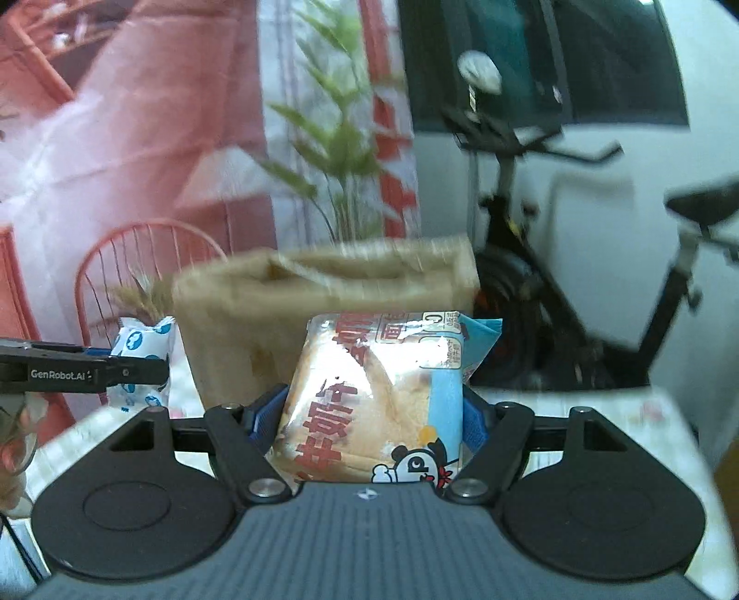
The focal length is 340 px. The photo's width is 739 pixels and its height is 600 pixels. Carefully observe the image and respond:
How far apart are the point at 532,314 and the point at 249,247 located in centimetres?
78.5

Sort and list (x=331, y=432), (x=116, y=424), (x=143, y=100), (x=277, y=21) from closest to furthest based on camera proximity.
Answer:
(x=331, y=432) < (x=116, y=424) < (x=143, y=100) < (x=277, y=21)

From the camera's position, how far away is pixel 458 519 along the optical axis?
4.8 cm

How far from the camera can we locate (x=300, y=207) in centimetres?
76.4

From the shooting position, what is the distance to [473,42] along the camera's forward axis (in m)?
1.22

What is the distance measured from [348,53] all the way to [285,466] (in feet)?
2.96

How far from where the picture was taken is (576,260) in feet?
3.31

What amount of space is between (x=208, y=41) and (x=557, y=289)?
107.7 cm

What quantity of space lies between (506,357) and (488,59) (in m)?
1.21

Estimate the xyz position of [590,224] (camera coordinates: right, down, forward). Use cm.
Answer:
(71.8, -26.6, 92.5)

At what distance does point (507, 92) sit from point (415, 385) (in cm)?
157.9

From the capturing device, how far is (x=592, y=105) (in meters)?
0.86

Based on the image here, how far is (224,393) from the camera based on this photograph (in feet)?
1.10

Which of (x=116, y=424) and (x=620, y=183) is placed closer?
(x=116, y=424)

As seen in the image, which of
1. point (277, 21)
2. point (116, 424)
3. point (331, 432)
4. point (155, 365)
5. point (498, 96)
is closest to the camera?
point (331, 432)

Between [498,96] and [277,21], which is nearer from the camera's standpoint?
[277,21]

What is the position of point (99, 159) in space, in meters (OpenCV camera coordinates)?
(-0.572, -0.311, 0.514)

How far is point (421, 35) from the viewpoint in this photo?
3.971 feet

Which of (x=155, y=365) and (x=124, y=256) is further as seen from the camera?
(x=124, y=256)

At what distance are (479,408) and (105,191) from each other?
2.591ft

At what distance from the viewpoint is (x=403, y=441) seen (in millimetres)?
107

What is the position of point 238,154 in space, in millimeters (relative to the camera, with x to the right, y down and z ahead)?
(-283, -332, 663)

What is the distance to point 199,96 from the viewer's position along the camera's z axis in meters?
0.58
